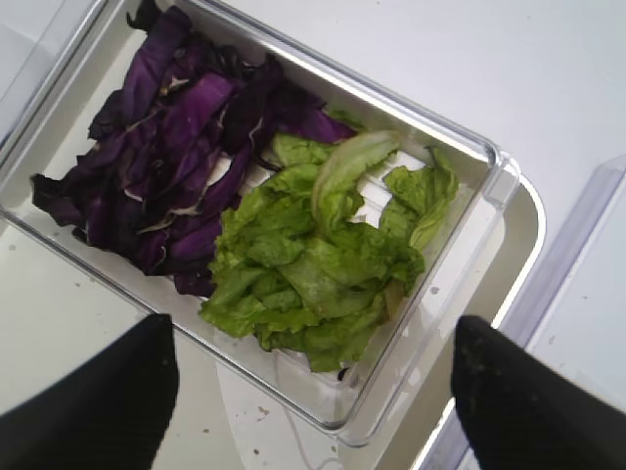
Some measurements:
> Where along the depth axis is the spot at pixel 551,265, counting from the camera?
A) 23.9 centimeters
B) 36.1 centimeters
A) 23.9 centimeters
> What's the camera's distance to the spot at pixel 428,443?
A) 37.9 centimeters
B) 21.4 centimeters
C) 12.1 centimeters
B) 21.4 centimeters
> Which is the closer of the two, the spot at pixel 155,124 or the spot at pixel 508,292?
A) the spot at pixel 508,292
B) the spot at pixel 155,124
A) the spot at pixel 508,292
